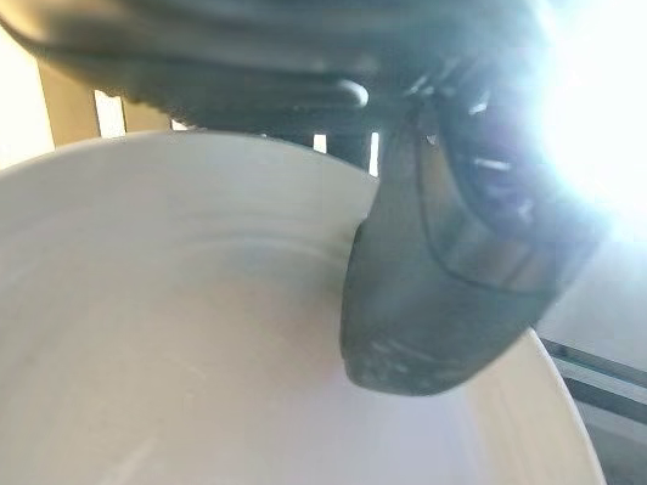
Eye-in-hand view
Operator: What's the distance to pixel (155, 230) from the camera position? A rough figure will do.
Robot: 9 centimetres
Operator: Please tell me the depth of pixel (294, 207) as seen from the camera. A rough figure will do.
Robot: 9 centimetres
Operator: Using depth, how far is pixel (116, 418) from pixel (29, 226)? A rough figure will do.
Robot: 5 centimetres
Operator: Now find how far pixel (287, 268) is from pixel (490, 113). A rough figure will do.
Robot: 6 centimetres
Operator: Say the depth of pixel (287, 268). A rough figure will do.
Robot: 10 centimetres
